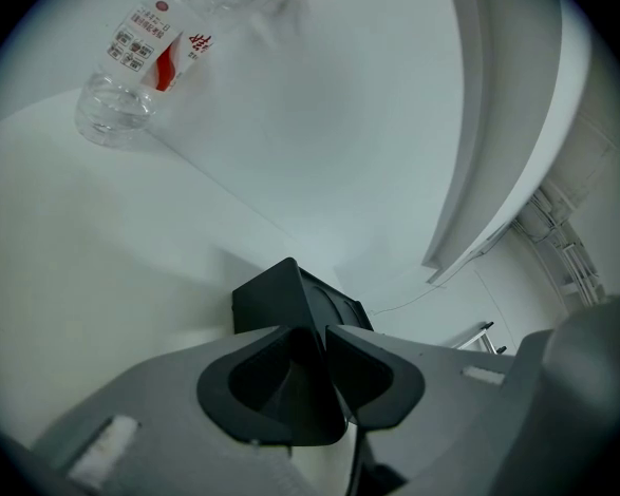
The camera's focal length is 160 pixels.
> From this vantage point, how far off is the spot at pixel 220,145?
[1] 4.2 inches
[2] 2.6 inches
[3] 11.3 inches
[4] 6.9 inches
4
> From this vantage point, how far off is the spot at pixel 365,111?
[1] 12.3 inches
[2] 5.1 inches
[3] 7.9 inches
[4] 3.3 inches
3
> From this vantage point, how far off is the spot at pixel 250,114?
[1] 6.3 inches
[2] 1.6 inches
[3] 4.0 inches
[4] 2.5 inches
1
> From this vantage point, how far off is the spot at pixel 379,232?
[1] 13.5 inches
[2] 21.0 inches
2
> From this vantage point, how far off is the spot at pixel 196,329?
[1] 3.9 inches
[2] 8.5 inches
1
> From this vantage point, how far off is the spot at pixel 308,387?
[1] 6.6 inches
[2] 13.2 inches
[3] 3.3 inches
3
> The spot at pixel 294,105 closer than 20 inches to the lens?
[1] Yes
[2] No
1
